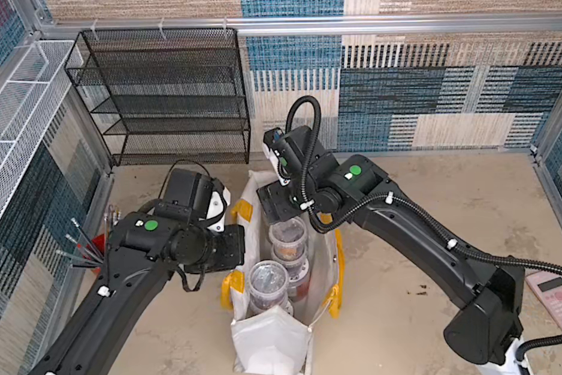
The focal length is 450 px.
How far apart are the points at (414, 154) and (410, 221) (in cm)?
72.0
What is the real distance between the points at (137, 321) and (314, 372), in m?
0.460
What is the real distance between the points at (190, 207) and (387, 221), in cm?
25.9
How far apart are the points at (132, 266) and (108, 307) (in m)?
0.052
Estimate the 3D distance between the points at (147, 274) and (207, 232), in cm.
16.4
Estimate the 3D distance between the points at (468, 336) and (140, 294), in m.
0.386
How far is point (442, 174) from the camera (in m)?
1.196
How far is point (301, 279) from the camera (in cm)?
90.5
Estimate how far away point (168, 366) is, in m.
0.876
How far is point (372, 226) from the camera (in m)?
0.582
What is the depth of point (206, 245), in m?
0.649
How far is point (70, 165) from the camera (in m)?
1.105
